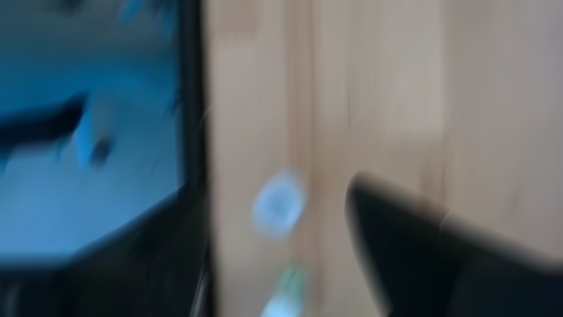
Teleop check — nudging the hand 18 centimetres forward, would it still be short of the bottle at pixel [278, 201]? No.
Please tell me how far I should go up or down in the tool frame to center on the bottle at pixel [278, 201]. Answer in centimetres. Down: 5.7 centimetres.
